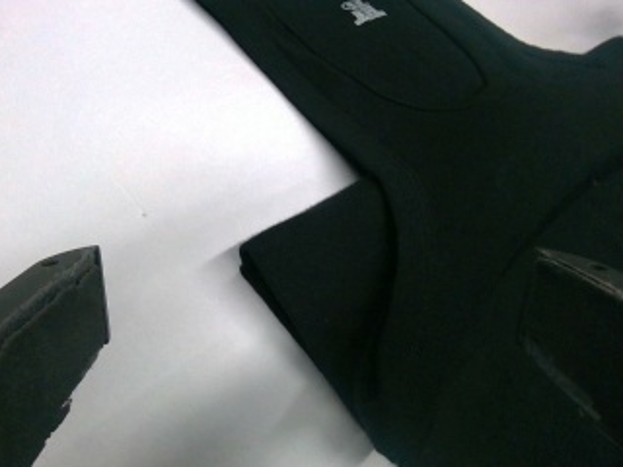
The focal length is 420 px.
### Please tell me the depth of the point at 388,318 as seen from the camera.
about 163 millimetres

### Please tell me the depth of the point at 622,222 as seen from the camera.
about 241 millimetres

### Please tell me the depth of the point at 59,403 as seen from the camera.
about 68 millimetres

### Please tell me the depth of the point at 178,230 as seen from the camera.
about 157 millimetres

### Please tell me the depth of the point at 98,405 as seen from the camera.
about 119 millimetres

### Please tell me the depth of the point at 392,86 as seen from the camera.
about 246 millimetres

